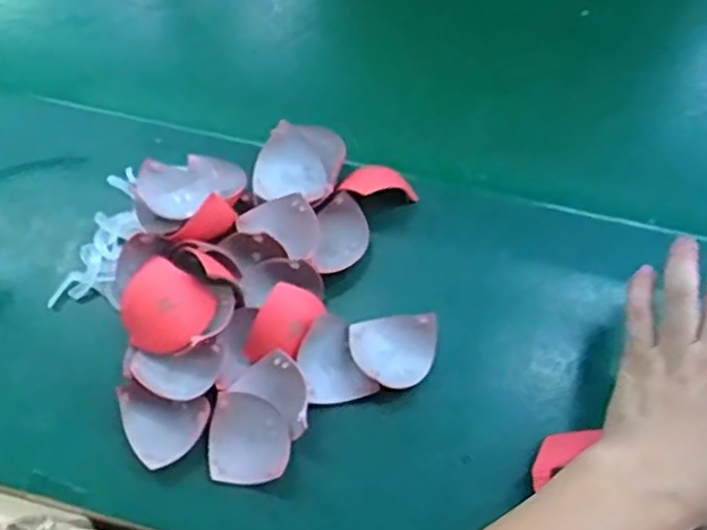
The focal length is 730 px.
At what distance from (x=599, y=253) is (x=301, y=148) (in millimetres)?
236

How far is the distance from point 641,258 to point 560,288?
0.060m

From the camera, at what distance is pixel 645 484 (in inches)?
14.81

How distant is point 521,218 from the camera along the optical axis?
560 millimetres

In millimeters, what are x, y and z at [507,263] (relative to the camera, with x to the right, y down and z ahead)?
(115, -1, 549)

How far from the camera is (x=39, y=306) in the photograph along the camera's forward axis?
53.6cm

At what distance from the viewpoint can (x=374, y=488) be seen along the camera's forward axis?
1.581ft

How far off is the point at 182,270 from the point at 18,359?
136 millimetres

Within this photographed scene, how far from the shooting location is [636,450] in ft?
1.270

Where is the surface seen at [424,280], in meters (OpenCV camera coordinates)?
(0.052, 0.011, 0.537)

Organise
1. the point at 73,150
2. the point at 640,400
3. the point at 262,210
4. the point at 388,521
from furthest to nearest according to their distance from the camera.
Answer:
the point at 73,150
the point at 262,210
the point at 388,521
the point at 640,400

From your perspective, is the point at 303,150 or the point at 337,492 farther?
the point at 303,150

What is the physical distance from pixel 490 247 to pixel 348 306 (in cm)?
11.6

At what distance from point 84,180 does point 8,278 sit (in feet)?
0.317

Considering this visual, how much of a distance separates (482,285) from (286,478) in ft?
0.645

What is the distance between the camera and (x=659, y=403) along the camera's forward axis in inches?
15.83

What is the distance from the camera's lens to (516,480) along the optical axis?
487mm

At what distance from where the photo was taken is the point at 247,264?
529mm

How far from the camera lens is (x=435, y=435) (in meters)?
0.492

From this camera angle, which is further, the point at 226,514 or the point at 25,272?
the point at 25,272

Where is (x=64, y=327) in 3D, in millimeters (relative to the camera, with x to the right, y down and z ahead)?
(-210, 46, 530)

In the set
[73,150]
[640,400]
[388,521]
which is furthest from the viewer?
[73,150]
